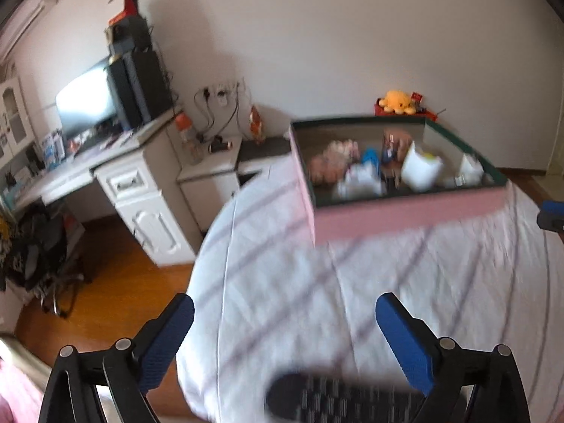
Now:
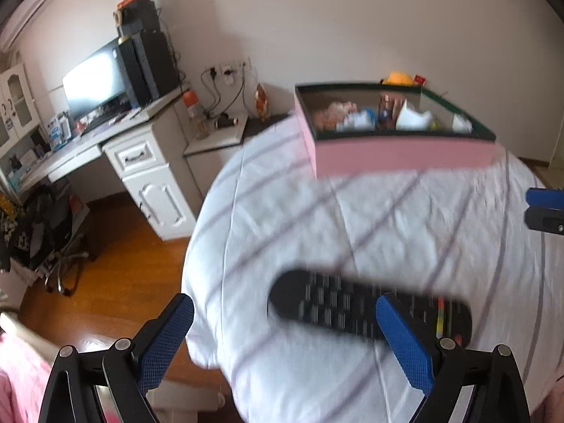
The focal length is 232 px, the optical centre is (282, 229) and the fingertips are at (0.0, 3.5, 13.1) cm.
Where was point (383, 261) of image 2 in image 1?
[384, 354]
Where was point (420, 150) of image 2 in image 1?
[428, 207]
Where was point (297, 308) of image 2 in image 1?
[293, 411]
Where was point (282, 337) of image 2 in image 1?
out of view
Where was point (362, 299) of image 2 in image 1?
[359, 404]
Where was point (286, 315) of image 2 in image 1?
[283, 416]
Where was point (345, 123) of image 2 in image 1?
[347, 179]
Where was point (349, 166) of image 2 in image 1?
[351, 231]
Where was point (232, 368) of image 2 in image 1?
out of view
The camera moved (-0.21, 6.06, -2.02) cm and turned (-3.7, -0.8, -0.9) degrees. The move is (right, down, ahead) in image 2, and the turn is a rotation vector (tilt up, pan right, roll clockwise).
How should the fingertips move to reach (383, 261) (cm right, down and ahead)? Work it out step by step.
Match in image 1: (384, 354)
Lens distortion: too large to triangulate
Estimated depth: about 17.0 cm
Right of the camera: about 8.0 cm
Down from the camera: about 2.5 cm
Offset = (right, down, depth) - fingertips = (8.0, 2.5, 17.0) - (0.0, 3.5, 13.1) = (8.0, -1.0, 3.9) cm
Between the fingers? no
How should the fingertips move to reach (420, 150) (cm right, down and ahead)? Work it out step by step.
Match in image 1: (428, 207)
Lens distortion: too large to triangulate
Estimated depth: about 22.7 cm
Right of the camera: about 16.3 cm
Down from the camera: about -9.3 cm
Offset = (right, down, depth) - fingertips = (16.3, -9.3, 22.7) - (0.0, 3.5, 13.1) = (16.3, -12.8, 9.6) cm
Between the fingers? no
